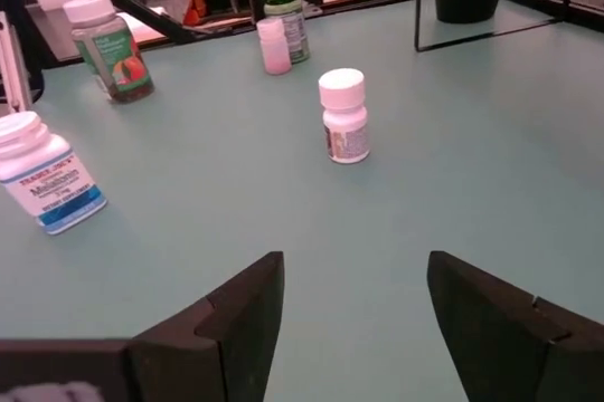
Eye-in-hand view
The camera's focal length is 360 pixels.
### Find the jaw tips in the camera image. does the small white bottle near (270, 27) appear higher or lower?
higher

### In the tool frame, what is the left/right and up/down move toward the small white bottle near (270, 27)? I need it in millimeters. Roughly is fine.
left by 72, up by 101

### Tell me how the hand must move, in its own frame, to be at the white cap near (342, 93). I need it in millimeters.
right by 5, up by 38, forward by 174

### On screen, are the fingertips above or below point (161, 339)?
above

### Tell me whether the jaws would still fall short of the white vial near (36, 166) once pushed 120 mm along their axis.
yep

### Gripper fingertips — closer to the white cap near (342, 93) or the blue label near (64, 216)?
white cap

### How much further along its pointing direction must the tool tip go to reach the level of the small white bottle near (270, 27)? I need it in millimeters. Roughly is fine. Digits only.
382

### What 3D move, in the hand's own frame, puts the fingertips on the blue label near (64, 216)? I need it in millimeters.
left by 208, down by 51, forward by 159

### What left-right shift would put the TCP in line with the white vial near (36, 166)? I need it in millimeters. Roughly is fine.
left by 211

